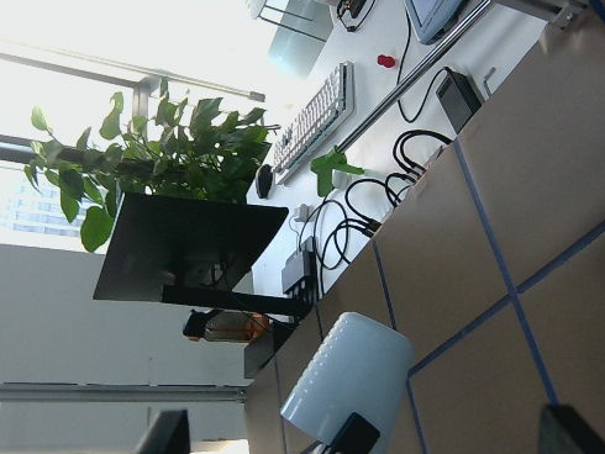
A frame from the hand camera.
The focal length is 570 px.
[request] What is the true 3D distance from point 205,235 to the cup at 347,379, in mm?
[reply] 769mm.
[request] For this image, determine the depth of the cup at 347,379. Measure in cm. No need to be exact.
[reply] 43cm.
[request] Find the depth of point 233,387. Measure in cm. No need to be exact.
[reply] 144cm.
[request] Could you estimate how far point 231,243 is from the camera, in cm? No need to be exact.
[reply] 120cm.
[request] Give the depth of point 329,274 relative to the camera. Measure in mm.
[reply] 1227mm.
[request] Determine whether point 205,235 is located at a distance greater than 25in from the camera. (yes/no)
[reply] Yes.
